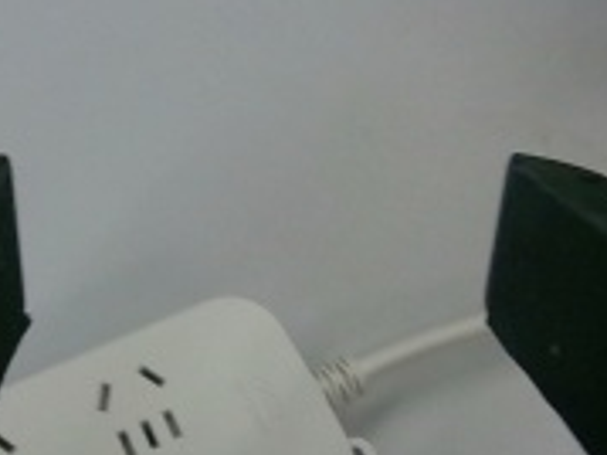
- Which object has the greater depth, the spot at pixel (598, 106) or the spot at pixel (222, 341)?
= spot at pixel (598, 106)
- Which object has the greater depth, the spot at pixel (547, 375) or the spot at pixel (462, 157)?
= spot at pixel (462, 157)
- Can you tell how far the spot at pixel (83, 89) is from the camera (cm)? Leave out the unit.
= 28.6
